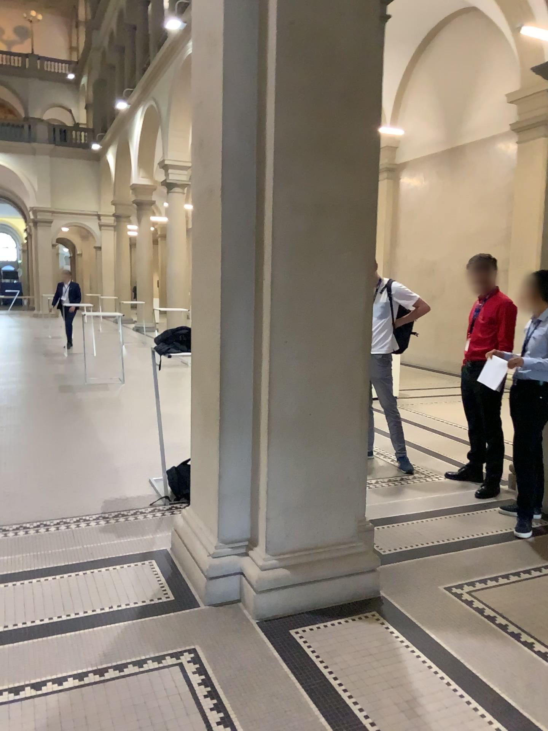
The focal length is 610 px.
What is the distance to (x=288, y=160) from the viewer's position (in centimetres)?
282

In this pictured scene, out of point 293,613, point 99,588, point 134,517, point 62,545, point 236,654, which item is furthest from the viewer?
point 134,517

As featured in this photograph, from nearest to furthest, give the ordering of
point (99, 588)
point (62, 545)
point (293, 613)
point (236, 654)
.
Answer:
point (236, 654), point (293, 613), point (99, 588), point (62, 545)

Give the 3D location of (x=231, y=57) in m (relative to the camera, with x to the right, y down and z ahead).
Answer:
(-0.20, -1.45, 2.94)

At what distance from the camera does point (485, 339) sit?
4.69 metres

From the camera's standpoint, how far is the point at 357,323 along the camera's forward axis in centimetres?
320

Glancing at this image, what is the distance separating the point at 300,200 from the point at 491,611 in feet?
7.23

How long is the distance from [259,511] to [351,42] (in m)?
2.32

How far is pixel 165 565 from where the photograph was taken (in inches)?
136

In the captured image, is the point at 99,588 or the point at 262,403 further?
the point at 99,588

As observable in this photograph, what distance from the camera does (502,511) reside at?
14.1 feet

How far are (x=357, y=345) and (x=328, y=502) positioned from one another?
0.83m

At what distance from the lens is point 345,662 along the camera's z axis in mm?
2572

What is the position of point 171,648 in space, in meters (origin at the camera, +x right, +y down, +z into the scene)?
(-0.44, 1.27, 2.65)

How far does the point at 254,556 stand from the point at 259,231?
163 centimetres

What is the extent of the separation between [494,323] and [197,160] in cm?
264

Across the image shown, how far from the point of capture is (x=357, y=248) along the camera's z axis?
3148 millimetres

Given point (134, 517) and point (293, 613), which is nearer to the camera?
point (293, 613)

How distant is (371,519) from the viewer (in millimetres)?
4148

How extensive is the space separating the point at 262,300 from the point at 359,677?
5.54 feet

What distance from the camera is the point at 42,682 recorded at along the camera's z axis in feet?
7.92

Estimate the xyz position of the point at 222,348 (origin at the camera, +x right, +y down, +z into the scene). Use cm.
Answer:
(-26, -5, 314)

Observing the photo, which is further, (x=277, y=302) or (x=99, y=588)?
(x=99, y=588)
